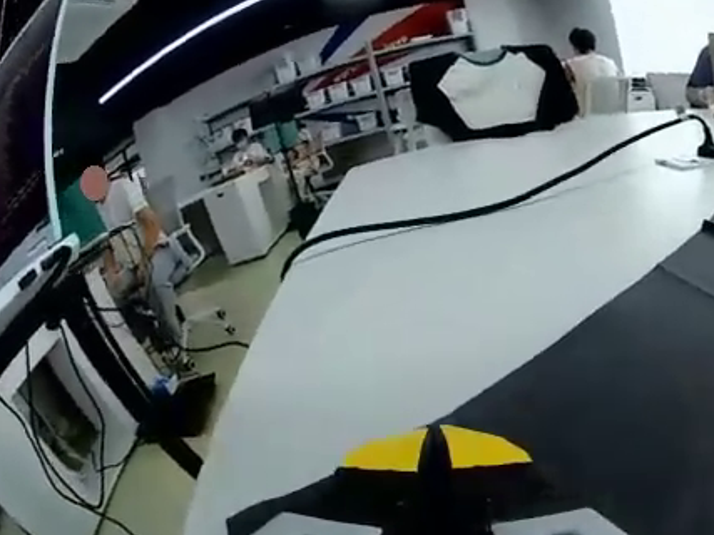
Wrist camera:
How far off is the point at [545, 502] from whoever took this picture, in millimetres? Approx. 57 mm
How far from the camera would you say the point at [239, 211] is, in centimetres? Approx. 305.6 cm
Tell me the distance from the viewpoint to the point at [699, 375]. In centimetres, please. Approx. 7.9 cm
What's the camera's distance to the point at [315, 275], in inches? Approx. 11.8 in
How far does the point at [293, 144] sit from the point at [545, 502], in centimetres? Approx. 377.8 cm
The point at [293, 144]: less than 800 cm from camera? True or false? True
